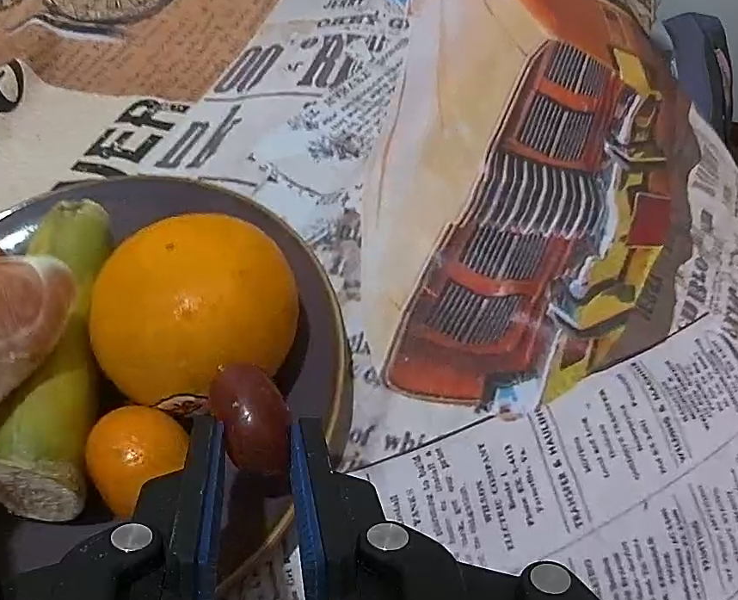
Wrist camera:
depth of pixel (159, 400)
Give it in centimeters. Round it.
About 13 cm.

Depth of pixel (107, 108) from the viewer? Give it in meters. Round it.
About 0.29 m.

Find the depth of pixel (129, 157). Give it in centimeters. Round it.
About 25 cm.

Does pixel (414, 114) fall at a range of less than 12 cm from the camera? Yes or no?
No.

